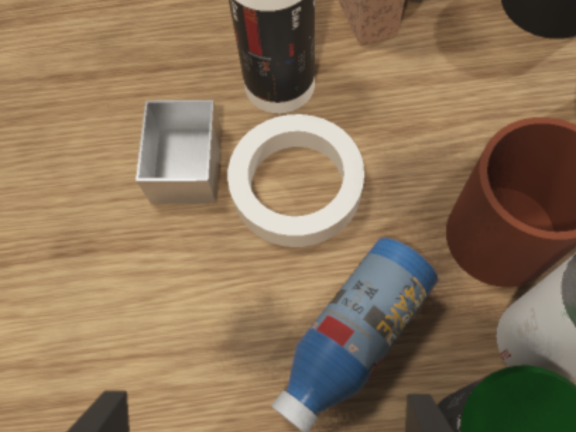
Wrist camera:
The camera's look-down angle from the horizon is 65 degrees.
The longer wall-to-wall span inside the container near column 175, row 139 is 69 mm.
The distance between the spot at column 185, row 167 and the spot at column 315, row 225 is 128 mm.
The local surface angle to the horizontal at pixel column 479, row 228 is 90 degrees.
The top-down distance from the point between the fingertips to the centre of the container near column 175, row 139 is 242 mm.
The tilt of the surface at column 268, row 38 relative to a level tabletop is 90 degrees.
